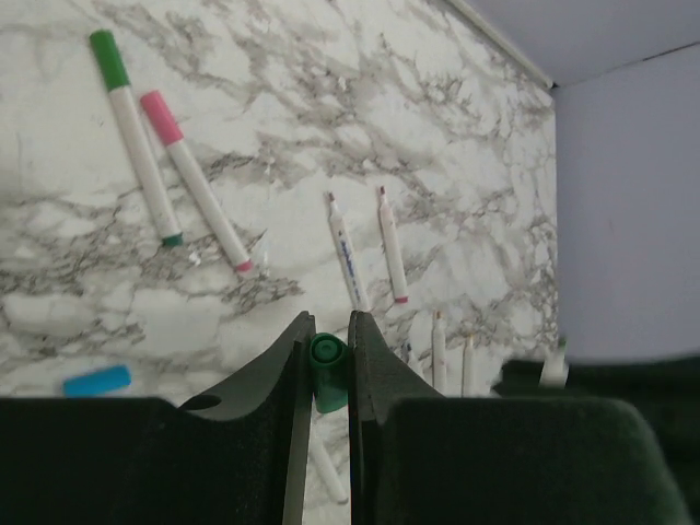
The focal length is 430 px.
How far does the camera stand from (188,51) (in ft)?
0.902

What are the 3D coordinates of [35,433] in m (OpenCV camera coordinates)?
(-0.024, 0.013, 0.032)

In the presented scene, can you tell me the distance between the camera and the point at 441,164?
1.581 feet

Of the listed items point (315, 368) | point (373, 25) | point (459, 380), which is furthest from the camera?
point (459, 380)

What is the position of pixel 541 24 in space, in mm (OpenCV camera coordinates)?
(265, -343, 598)

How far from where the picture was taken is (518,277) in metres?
0.621

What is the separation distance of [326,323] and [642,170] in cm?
62.3

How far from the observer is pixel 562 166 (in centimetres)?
76.8

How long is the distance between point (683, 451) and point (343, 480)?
0.838 feet

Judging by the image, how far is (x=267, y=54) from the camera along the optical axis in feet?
1.044

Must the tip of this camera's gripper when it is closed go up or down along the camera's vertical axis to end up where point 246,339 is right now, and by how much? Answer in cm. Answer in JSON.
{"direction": "down", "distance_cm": 3.2}

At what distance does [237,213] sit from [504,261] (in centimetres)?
41.1

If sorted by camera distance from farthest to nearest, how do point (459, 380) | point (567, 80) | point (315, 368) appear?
1. point (567, 80)
2. point (459, 380)
3. point (315, 368)

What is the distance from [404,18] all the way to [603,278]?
21.07 inches

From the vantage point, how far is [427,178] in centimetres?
46.2

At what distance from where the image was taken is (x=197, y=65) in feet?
0.916

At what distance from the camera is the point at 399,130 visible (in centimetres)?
42.9

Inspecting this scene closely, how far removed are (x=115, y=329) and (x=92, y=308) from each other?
1.7 cm

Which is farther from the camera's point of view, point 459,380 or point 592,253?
point 592,253

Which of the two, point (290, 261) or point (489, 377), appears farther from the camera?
point (489, 377)

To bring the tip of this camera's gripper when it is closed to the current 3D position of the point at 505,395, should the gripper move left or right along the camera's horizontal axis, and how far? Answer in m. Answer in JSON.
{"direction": "right", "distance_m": 0.090}

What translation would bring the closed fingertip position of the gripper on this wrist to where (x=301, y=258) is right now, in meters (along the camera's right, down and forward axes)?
(-0.034, -0.026, 0.188)

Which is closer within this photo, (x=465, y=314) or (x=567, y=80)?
(x=465, y=314)

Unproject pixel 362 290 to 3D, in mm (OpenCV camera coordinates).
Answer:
(7, 19, 372)

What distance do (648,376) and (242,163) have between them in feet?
0.904

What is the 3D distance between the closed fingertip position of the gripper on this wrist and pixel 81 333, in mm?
162

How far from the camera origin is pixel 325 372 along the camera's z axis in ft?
0.396
